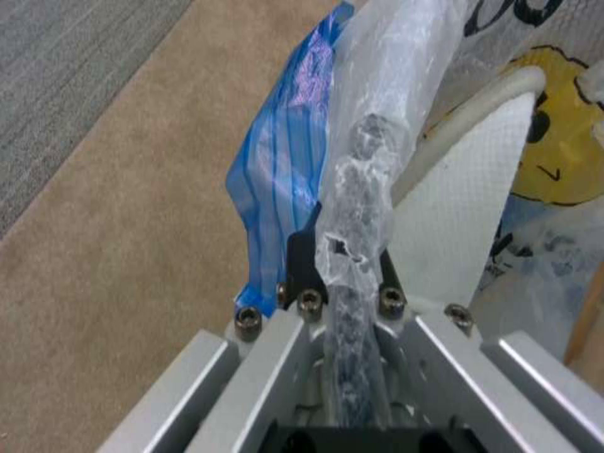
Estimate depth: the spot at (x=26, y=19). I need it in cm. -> The depth is 60.1 cm.
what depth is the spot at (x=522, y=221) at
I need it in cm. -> Depth: 17.5 cm.
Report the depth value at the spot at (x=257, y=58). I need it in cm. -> About 67.0 cm from the camera.
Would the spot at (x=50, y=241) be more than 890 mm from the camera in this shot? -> no
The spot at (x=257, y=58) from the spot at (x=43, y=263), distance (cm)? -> About 48.1 cm apart.
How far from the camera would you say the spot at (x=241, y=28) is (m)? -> I'd estimate 0.705 m.
